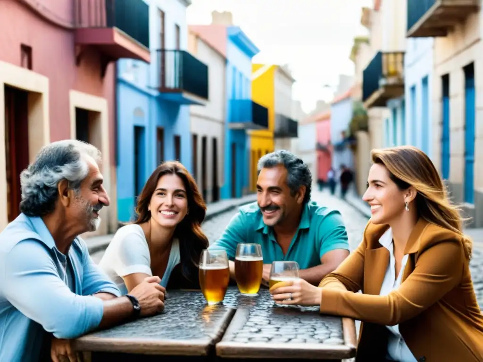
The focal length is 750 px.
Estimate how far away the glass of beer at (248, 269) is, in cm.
334.2
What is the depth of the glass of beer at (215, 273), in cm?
318.2
